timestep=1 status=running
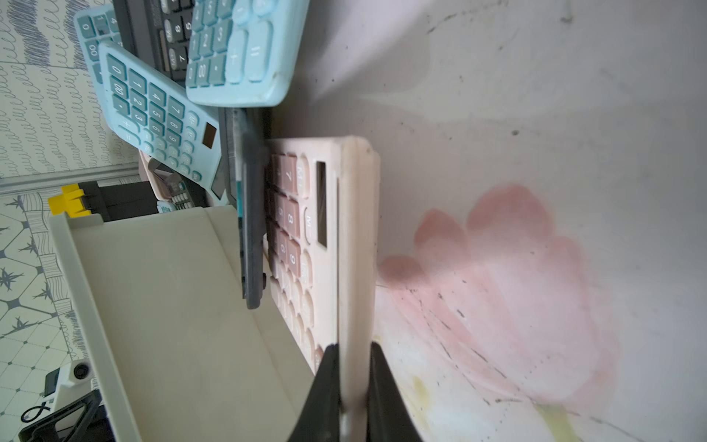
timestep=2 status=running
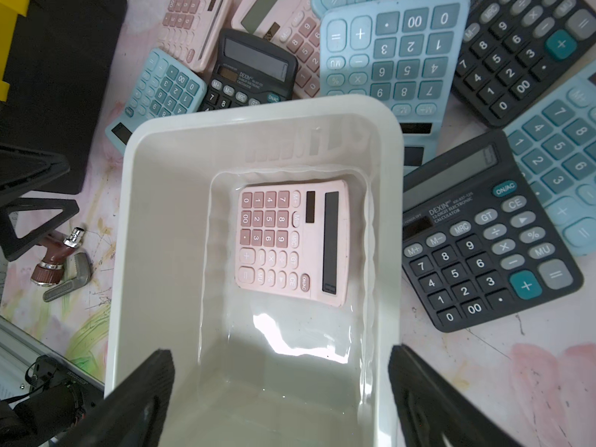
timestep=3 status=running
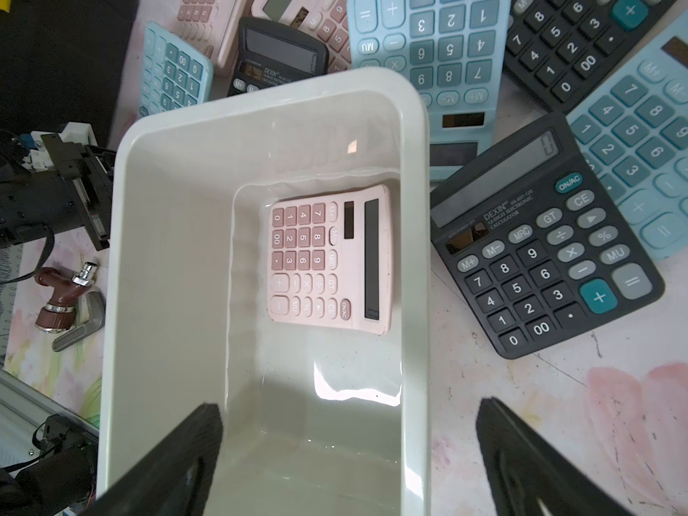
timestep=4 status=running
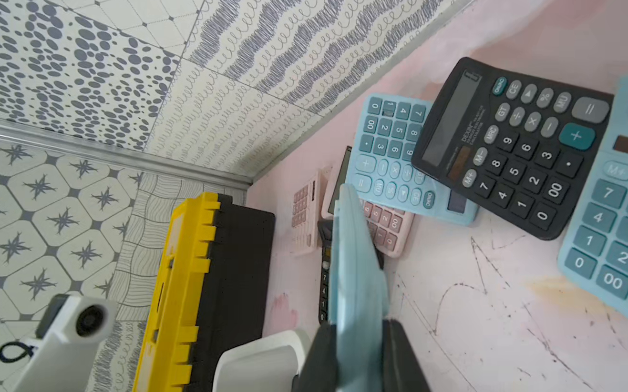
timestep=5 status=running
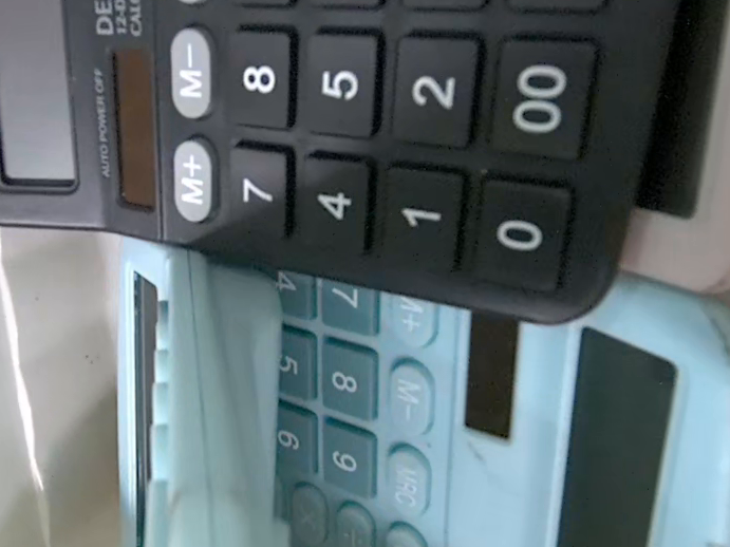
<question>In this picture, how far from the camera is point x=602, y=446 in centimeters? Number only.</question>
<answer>14.9</answer>
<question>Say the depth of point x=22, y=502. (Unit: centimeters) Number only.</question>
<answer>20.7</answer>
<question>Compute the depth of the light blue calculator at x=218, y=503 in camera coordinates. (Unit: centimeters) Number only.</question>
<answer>8.4</answer>
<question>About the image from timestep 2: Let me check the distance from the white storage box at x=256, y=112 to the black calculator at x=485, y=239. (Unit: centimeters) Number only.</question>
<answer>22.4</answer>
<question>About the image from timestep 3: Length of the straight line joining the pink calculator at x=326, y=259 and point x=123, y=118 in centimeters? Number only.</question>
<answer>39.0</answer>
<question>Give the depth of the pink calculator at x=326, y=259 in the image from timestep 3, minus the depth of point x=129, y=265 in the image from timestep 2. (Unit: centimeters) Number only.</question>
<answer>8.2</answer>
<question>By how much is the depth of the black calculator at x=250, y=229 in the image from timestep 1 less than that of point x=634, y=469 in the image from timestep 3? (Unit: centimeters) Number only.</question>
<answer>6.6</answer>
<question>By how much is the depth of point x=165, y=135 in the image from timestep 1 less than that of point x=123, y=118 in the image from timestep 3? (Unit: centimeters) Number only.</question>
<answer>15.4</answer>
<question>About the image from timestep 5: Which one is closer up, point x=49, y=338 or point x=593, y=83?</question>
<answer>point x=593, y=83</answer>
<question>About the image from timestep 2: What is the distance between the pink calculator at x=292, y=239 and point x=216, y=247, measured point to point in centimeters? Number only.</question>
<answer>9.7</answer>
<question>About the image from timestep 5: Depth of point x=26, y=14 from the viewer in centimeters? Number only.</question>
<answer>14.8</answer>
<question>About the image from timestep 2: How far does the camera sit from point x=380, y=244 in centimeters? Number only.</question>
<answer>14.7</answer>
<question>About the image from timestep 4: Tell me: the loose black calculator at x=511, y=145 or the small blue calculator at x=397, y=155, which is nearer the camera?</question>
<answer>loose black calculator</answer>
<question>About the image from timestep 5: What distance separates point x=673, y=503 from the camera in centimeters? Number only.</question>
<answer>14.0</answer>
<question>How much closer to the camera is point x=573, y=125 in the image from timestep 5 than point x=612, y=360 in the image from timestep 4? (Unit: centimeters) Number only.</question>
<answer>8.6</answer>
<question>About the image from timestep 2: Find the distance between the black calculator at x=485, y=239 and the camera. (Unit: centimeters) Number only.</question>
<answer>23.9</answer>
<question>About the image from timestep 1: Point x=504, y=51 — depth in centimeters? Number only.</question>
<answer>9.4</answer>
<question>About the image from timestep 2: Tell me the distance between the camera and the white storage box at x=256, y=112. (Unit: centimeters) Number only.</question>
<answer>17.1</answer>
